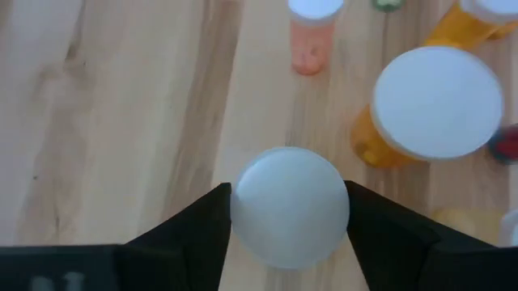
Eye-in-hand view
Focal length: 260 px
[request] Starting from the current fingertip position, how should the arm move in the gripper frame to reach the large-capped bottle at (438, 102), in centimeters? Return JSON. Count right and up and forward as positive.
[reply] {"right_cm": 5.7, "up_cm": 3.8, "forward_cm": 0.2}
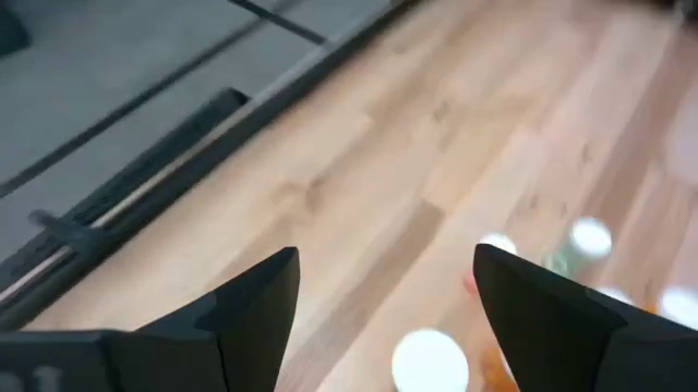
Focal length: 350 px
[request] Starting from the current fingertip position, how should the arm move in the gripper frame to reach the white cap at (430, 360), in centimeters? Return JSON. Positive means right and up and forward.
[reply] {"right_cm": 3.7, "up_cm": -10.8, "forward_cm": 6.9}
